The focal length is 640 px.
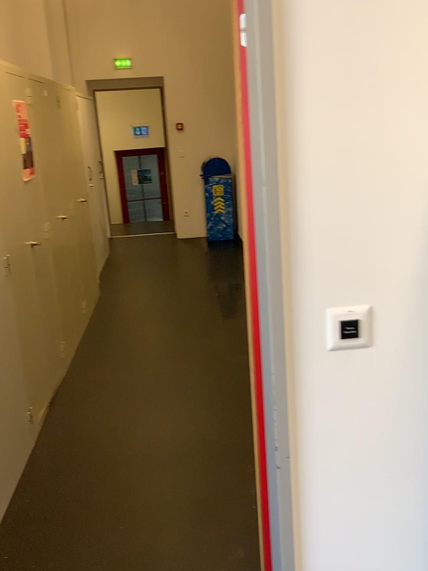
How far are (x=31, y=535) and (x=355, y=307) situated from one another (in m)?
1.88

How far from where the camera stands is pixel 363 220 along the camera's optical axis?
1.24m

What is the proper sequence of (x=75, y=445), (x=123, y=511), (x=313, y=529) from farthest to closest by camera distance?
(x=75, y=445) → (x=123, y=511) → (x=313, y=529)

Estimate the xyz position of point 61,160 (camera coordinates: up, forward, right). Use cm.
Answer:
(93, 480, -114)

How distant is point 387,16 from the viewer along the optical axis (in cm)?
115

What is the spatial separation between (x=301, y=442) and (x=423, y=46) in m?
0.82

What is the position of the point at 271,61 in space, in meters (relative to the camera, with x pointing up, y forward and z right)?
(0.40, 1.15, 0.10)

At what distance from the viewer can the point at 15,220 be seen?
3.28m

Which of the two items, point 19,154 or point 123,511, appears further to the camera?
point 19,154

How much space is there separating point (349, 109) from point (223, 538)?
1.83m

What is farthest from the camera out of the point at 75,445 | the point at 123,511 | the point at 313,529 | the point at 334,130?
the point at 75,445

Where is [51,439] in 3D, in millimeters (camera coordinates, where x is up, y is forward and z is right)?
(-804, 3343, -845)

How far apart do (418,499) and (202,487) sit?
1.55 m

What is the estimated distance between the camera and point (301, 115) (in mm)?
1190

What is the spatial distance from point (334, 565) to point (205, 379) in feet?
8.50

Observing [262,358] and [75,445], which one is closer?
[262,358]

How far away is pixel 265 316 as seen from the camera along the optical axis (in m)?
1.45

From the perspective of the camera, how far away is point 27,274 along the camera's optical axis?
346cm

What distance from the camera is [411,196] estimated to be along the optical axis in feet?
4.06

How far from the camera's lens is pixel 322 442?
53.6 inches

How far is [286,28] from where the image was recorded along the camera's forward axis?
45.0 inches

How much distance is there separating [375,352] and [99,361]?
3323 mm
